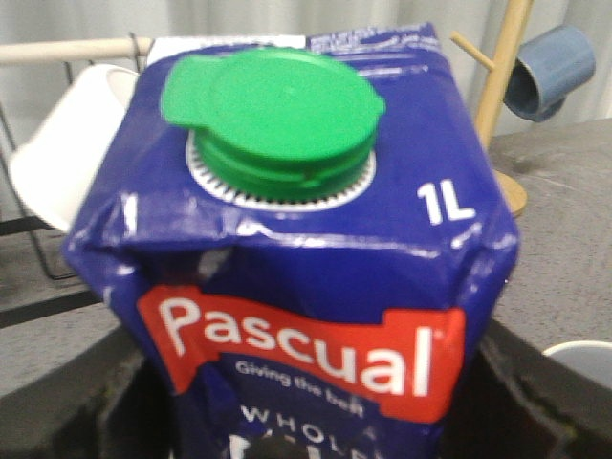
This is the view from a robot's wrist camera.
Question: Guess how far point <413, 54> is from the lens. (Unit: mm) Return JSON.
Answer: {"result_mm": 90}

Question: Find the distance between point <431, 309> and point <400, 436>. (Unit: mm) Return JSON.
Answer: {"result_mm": 30}

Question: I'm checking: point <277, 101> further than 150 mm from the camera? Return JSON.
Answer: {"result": false}

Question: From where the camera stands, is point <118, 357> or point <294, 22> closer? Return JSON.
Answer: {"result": "point <118, 357>"}

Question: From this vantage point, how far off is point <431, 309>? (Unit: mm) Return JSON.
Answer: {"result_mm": 63}

